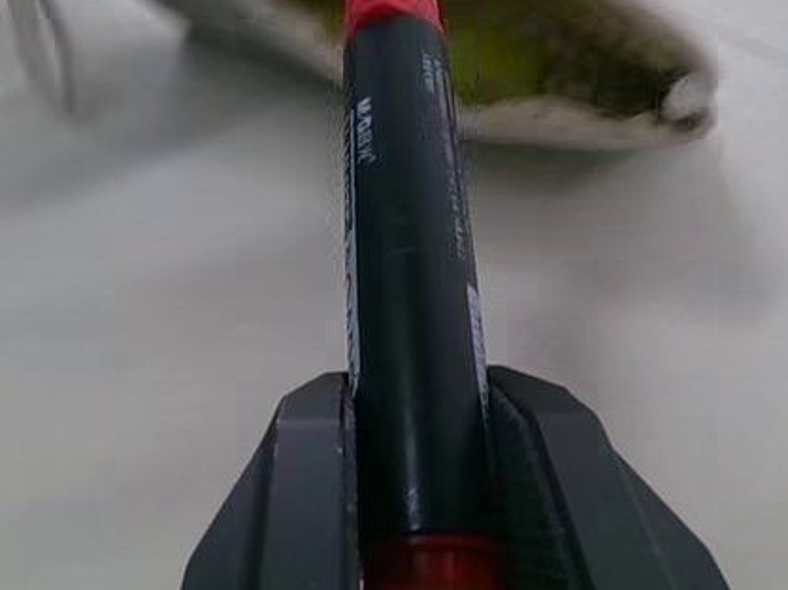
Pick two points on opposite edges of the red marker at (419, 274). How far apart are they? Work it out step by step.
Real span ≈ 1.7 cm
Endpoints: (350, 279), (474, 271)
Span in pixels = sqrt((474 - 350)^2 + (279 - 271)^2) = 124 px
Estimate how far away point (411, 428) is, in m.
0.08
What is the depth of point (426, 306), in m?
0.09
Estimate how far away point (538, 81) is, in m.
0.23
